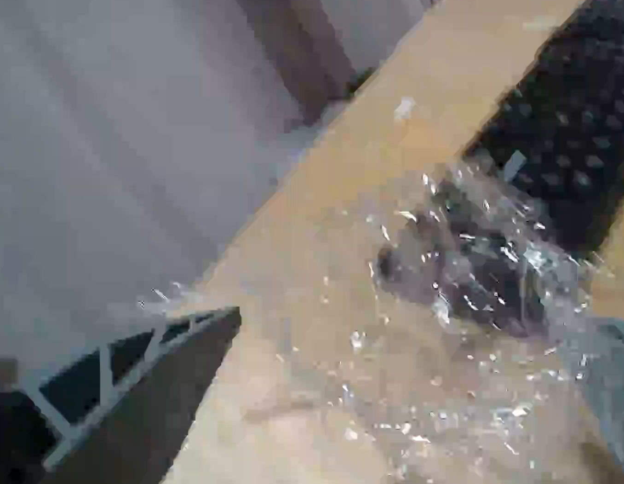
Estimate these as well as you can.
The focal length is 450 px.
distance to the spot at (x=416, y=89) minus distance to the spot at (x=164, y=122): -44.1 in
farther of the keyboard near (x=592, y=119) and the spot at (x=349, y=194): the spot at (x=349, y=194)
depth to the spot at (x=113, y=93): 59.2 in
